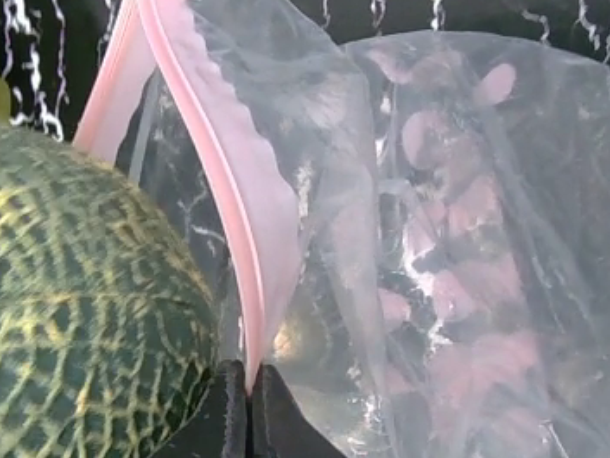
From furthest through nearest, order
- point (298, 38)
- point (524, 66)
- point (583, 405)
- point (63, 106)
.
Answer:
point (63, 106), point (298, 38), point (524, 66), point (583, 405)

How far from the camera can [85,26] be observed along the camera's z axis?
0.507 metres

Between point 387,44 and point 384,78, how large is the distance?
0.081 feet

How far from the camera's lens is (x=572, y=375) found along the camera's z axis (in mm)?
372

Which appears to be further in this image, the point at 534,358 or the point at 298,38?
the point at 298,38

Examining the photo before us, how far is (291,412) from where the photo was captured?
0.111 meters

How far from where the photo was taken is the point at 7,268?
4.13 inches

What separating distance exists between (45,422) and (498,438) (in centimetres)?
31.7

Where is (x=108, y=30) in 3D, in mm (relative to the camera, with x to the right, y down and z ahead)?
(-145, -145, 501)

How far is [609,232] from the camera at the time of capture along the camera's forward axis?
1.241ft

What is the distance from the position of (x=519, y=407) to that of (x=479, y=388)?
2.5cm

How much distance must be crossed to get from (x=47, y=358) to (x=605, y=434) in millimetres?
345

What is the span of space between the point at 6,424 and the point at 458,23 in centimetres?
38.2

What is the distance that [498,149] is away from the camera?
1.295ft

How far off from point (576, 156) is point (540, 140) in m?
0.021

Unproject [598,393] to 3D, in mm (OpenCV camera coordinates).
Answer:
(158, 89, 369)

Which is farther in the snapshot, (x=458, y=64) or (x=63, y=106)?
(x=63, y=106)

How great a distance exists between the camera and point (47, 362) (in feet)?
0.326

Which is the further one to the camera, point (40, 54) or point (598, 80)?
point (40, 54)

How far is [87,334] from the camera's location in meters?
0.104

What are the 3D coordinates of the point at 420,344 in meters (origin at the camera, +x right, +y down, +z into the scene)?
(0.062, 0.063, 0.369)

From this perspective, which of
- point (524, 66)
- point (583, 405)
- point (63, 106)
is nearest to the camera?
point (583, 405)

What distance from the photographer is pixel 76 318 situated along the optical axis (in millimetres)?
105
